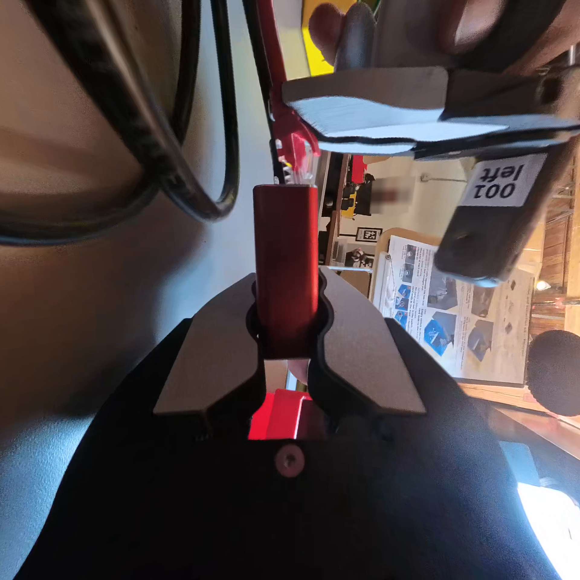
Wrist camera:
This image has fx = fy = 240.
| larger camera distance the spot at pixel (59, 384) or the spot at pixel (507, 166) | the spot at pixel (507, 166) |
| depth reading for the spot at pixel (355, 236) | 309 cm |
| the spot at pixel (437, 224) vs the spot at pixel (377, 3) depth delta | 414 cm |
| range the spot at pixel (142, 45) to the spot at pixel (437, 224) | 528 cm |
| camera-to-spot at pixel (573, 42) distance | 10 cm |
| sensor-to-spot at pixel (142, 45) distance | 8 cm |
